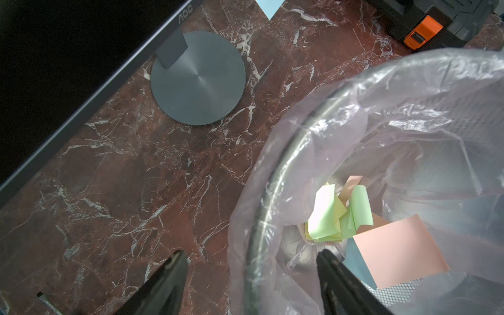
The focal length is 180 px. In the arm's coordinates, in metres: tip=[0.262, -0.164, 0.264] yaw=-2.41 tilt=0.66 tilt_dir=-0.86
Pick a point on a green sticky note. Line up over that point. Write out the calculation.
Green sticky note: pixel (323, 227)
Going straight down, the gripper lands at: (251, 256)
Gap right in the image ~ 0.108 m
Gap up in the image ~ -0.016 m (as if seen from straight overhead; perspective puts the point's pixel above the landing spot)
Image right, in the arm's axes = (cos(yaw), sin(yaw)) = (cos(-2.41), sin(-2.41)) = (-0.744, -0.668)
Image up, in the arm's axes = (-sin(yaw), cos(yaw)) = (0.668, -0.744)
Move = gap right * image right + gap up * image up = 0.108 * (-0.744, -0.668) + (-0.016) * (0.668, -0.744) = (-0.091, -0.060) m
New position = tip + move = (0.262, -0.164) + (-0.091, -0.060) = (0.171, -0.224) m
Length of the move = sqrt((-0.091)**2 + (-0.060)**2) = 0.109 m
Lined up before moving (within 0.02 m)? 0.109 >= 0.02, so no
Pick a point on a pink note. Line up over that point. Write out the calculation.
Pink note: pixel (399, 251)
Going straight down, the gripper lands at: (251, 256)
Gap right in the image ~ 0.167 m
Gap up in the image ~ -0.029 m (as if seen from straight overhead; perspective puts the point's pixel above the landing spot)
Image right, in the arm's axes = (cos(yaw), sin(yaw)) = (cos(-2.41), sin(-2.41)) = (-0.744, -0.668)
Image up, in the arm's axes = (-sin(yaw), cos(yaw)) = (0.668, -0.744)
Move = gap right * image right + gap up * image up = 0.167 * (-0.744, -0.668) + (-0.029) * (0.668, -0.744) = (-0.144, -0.090) m
New position = tip + move = (0.262, -0.164) + (-0.144, -0.090) = (0.118, -0.254) m
Length of the move = sqrt((-0.144)**2 + (-0.090)**2) = 0.170 m
Lined up before moving (within 0.02 m)? 0.170 >= 0.02, so no
